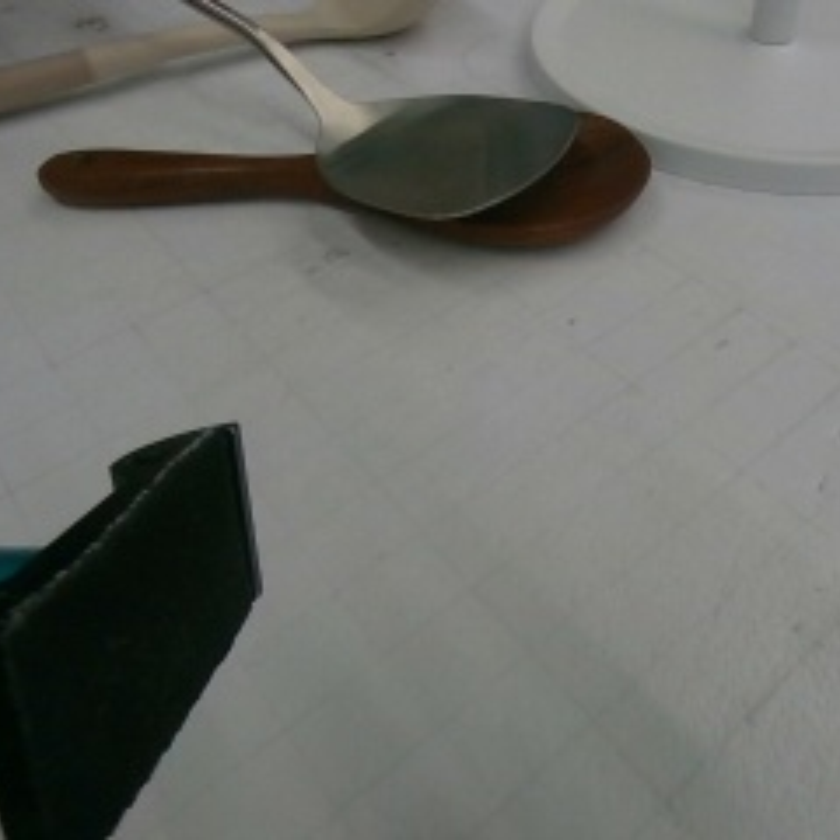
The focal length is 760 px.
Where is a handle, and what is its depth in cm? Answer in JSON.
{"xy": [96, 176], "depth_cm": 25.9}
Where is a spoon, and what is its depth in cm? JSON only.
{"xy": [432, 155], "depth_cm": 26.3}
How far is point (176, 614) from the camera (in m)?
0.076
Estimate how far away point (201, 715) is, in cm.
15.4
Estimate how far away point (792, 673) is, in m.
0.159
